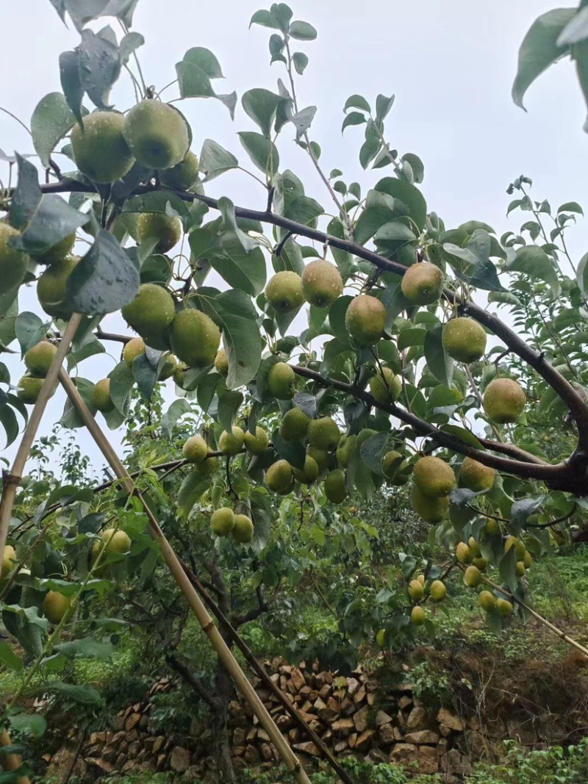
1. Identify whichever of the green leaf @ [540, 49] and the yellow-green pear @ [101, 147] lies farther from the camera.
yellow-green pear
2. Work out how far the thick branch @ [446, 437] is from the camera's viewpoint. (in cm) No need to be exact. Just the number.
117
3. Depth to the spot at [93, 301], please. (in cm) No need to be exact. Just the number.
67
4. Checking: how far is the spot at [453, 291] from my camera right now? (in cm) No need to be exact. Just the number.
105
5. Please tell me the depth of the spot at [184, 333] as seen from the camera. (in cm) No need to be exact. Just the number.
93
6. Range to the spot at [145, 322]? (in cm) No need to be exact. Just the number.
92
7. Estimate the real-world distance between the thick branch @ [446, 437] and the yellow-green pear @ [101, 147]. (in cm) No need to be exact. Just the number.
67
